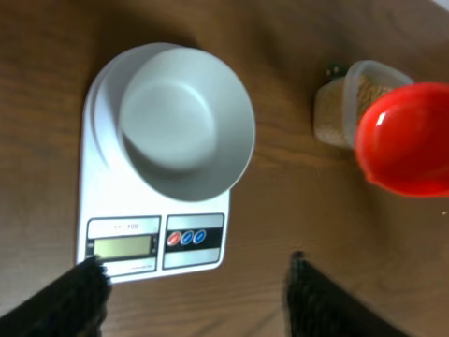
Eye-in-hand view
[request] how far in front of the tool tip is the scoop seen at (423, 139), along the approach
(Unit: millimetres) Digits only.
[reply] 101
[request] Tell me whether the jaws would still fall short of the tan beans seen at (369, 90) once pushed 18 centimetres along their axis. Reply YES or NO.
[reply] YES
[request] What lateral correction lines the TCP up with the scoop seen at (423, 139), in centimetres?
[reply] 14 to the right
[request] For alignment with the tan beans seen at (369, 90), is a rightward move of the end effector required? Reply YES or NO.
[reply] YES
